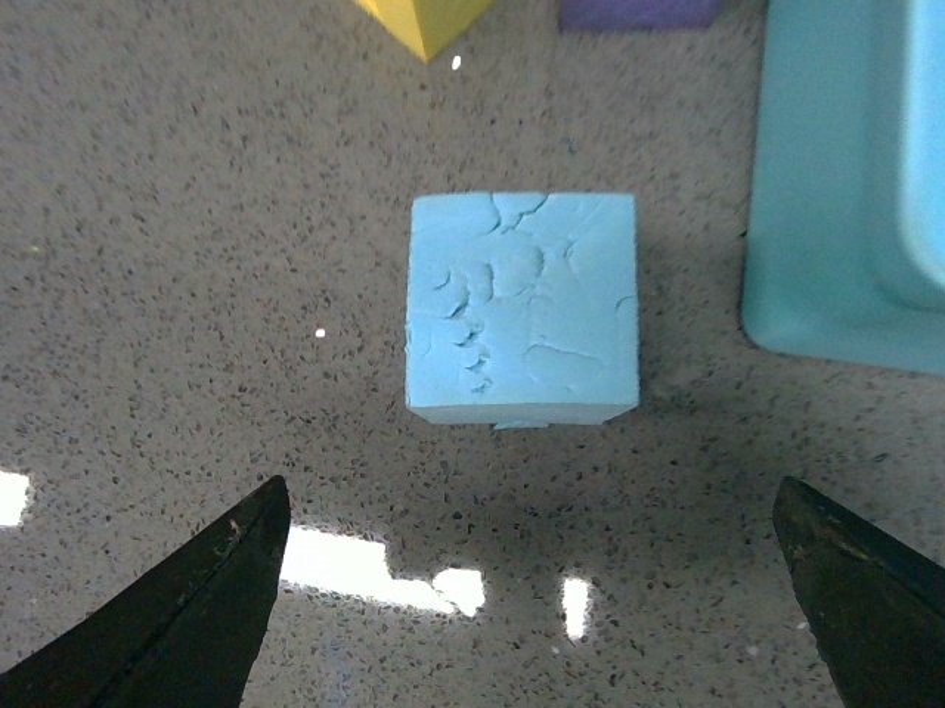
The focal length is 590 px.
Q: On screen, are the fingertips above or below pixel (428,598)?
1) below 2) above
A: 2
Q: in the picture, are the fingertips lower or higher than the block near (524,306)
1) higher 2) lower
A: 2
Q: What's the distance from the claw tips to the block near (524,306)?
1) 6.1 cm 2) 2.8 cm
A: 1
